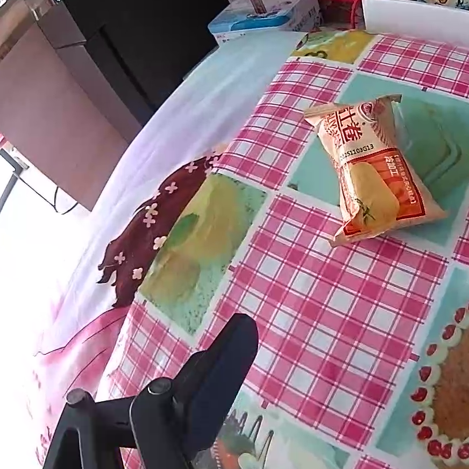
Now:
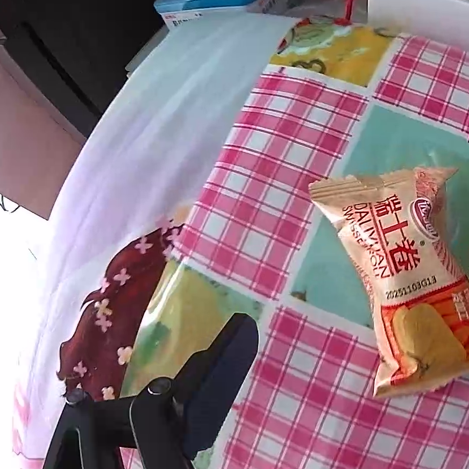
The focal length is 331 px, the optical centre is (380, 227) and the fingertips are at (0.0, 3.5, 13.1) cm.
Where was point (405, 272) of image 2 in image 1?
[352, 141]
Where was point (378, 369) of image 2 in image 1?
[339, 230]
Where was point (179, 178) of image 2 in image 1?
[222, 127]
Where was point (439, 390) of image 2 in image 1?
[390, 256]
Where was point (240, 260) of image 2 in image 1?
[256, 166]
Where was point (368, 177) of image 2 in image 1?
[342, 104]
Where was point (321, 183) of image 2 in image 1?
[311, 109]
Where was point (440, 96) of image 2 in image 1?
[404, 65]
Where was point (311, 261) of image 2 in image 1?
[304, 164]
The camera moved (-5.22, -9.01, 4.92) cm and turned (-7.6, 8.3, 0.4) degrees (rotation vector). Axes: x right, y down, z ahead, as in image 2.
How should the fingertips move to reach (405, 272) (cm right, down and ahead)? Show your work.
Same point in image 1: (352, 141)
Lens distortion: small
With the camera's turn undone = (352, 141) rotated by (7.6, -8.3, -0.4) degrees = (299, 90)
Disparity in y = 90 - 272 = -182 px
Pixels from centre = 90 - 227 = -137 px
Depth = (focal length * move down - pixels from centre * move ahead) / disparity = (331 * (-9.01) - (-137) * 4.92) / (-182) = (-2982.31 - (-674.04)) / (-182) = -2308.27 / (-182) = 12.7 cm
Right of the camera = (x - centre x) * depth / focal length = (405 - 380) * 12.7 / 331 = 1.0 cm
Down from the camera = (y - centre y) * depth / focal length = (272 - 227) * 12.7 / 331 = 1.7 cm
From the fingertips = (right, down, depth) - fingertips = (1.0, 1.7, 12.7) - (0.0, 3.5, 13.1) = (1.0, -1.8, -0.4) cm
Between the fingers? maybe
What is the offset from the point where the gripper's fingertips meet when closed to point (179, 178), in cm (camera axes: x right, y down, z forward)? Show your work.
Same point in image 1: (222, 127)
Lens distortion: too large to triangulate
Depth ≈ 17.3 cm
Right of the camera ≈ -12.2 cm
Down from the camera ≈ -3.0 cm
From the fingertips = (right, down, depth) - fingertips = (-12.2, -3.0, 17.3) - (0.0, 3.5, 13.1) = (-12.2, -6.5, 4.2) cm
Between the fingers? no
